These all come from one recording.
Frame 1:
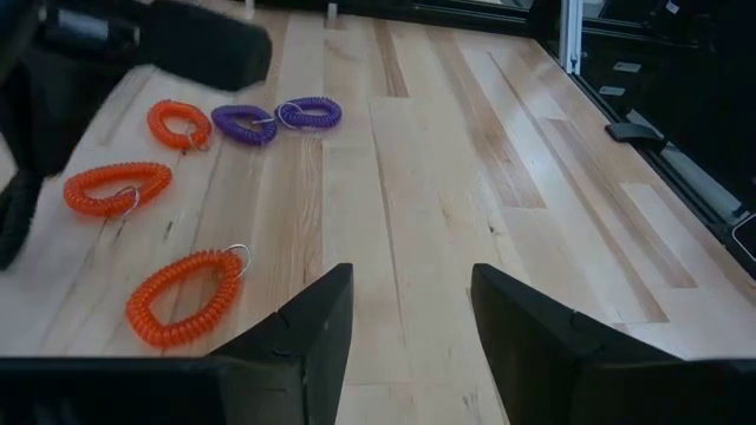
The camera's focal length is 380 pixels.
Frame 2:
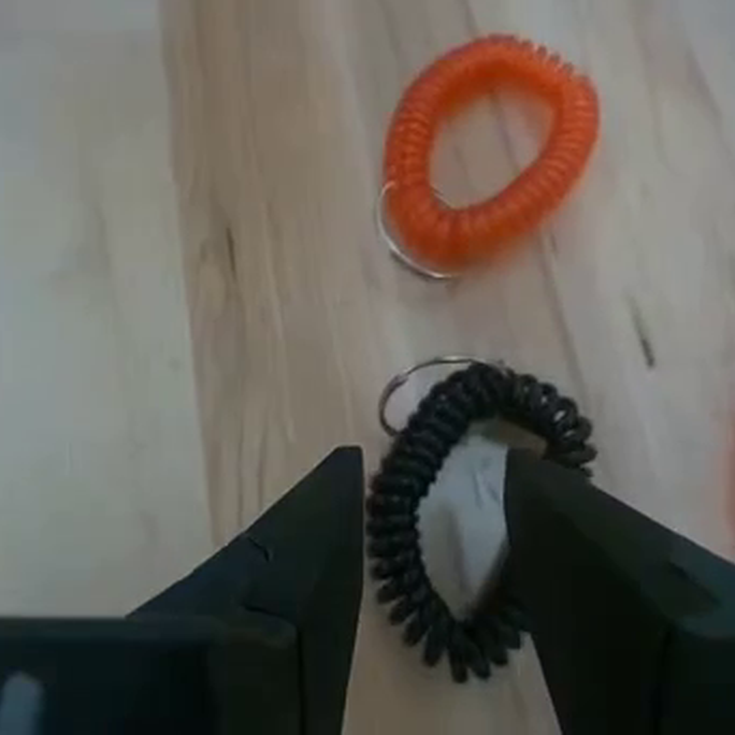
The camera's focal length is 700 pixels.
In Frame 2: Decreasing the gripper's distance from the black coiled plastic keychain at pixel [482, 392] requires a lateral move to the right.
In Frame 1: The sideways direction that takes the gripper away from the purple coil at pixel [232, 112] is right.
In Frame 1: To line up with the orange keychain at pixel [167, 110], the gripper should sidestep left.
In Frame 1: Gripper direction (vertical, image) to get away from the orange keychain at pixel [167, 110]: down.
